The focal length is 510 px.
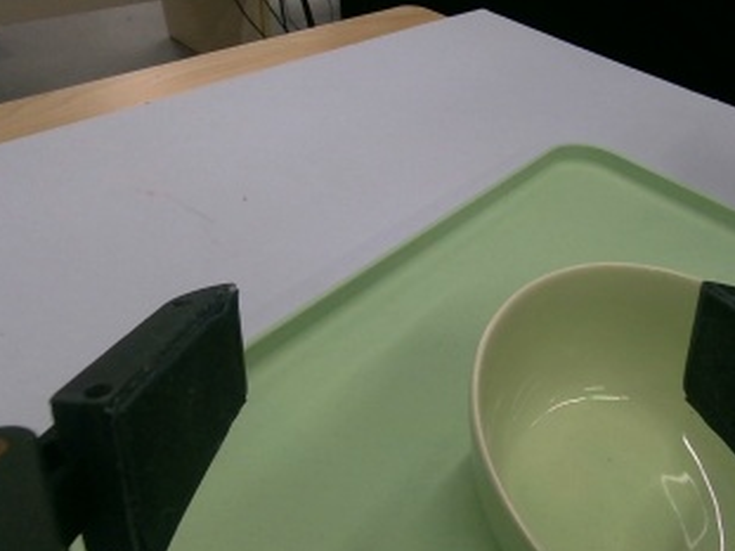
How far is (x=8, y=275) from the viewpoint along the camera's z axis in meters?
0.249

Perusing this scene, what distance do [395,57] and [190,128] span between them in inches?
8.04

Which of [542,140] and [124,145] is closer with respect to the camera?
[124,145]

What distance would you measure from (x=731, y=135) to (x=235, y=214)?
1.278 feet

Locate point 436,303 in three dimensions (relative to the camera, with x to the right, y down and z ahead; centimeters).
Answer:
(3.3, 1.4, 24.6)

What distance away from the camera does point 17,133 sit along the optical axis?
0.365 meters

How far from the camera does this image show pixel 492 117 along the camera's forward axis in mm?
390

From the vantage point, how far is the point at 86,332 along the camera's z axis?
22.8cm

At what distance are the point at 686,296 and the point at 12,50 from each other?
2.061 metres

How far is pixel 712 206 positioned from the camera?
0.304 metres

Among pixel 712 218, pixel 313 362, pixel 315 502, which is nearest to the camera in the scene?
pixel 315 502

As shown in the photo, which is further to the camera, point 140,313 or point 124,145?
point 124,145

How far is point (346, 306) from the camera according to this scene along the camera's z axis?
0.788ft

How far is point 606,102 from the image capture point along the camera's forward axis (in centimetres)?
42.0

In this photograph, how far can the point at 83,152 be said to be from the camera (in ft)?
1.057

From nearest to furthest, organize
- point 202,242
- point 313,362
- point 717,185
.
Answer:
point 313,362 → point 202,242 → point 717,185

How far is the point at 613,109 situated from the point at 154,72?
1.262ft

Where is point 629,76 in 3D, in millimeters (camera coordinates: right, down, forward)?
(248, -188, 465)

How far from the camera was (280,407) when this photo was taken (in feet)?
0.667

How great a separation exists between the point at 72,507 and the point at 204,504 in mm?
126

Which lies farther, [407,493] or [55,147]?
[55,147]

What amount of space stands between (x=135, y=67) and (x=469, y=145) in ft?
5.324

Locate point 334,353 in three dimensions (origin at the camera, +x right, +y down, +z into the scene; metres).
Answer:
(-0.014, 0.034, 0.222)
